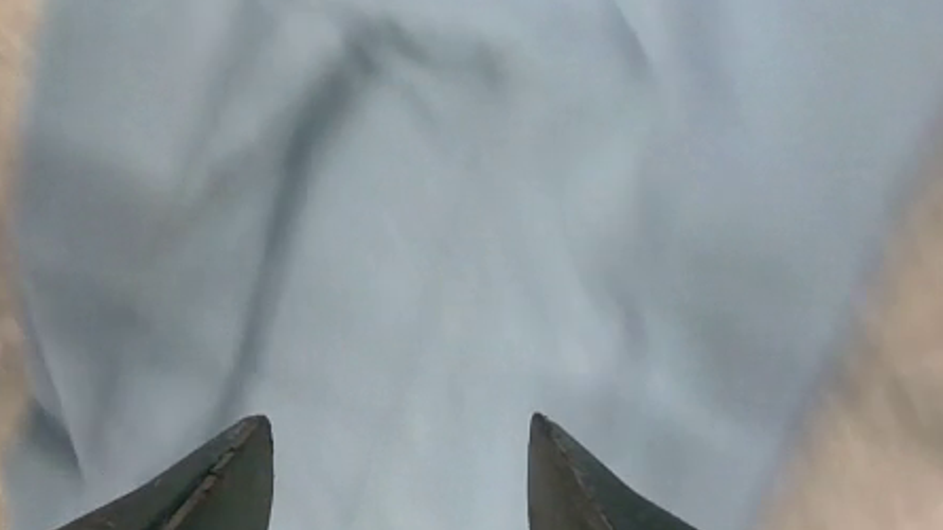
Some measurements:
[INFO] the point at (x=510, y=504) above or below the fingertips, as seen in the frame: Below.
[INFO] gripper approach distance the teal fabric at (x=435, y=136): 10.6 cm.
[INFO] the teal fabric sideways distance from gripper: Right 0.7 cm.
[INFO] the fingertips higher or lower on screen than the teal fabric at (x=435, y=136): Lower.
